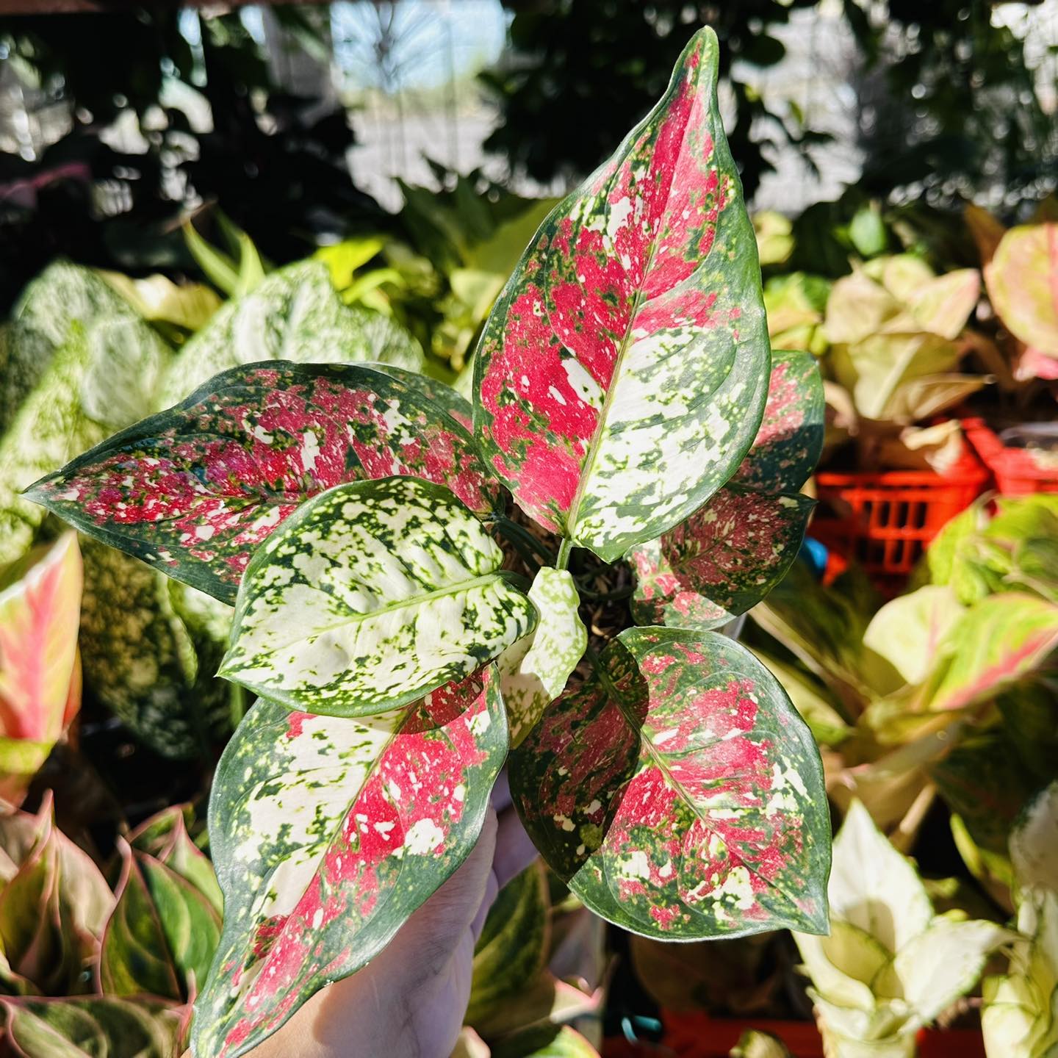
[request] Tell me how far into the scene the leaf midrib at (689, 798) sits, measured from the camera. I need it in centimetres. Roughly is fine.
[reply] 41
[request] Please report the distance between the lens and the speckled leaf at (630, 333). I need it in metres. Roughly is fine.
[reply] 0.41
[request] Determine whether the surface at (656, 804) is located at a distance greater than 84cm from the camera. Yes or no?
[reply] no
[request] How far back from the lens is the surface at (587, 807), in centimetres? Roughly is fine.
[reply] 43
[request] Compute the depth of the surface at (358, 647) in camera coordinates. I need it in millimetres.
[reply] 379
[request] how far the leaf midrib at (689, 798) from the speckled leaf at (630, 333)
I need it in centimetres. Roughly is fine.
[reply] 14
